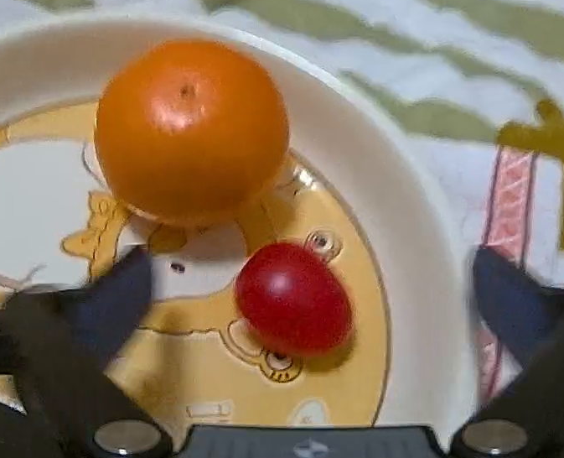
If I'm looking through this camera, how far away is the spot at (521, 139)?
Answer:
0.406 meters
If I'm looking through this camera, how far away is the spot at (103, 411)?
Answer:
0.069 meters
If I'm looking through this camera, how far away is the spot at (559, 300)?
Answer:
0.099 meters
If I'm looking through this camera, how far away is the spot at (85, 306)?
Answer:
0.102 meters
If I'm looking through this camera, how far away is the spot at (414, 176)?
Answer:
0.189 meters
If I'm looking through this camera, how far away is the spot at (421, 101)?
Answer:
0.430 meters
